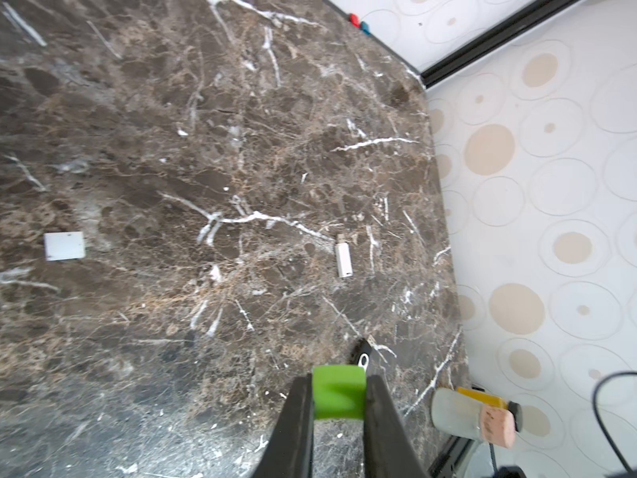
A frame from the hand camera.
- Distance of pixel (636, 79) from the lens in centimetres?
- Roughly 40.9 cm.
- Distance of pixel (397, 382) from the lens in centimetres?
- Roughly 40.3 cm.
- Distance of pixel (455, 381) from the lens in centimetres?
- Roughly 52.6 cm.
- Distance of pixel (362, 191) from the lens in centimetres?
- Roughly 41.0 cm.
